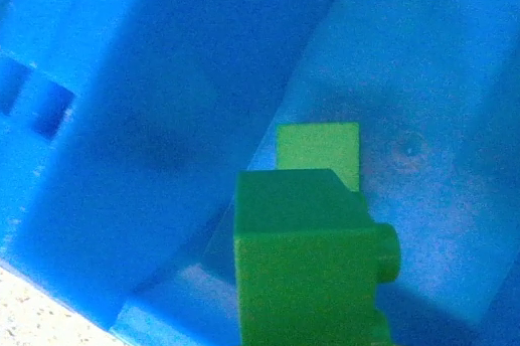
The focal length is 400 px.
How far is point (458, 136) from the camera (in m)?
0.174
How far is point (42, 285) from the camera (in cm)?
9.3
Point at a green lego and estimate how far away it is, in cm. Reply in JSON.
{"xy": [314, 255], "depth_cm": 5.2}
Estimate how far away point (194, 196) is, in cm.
14.5
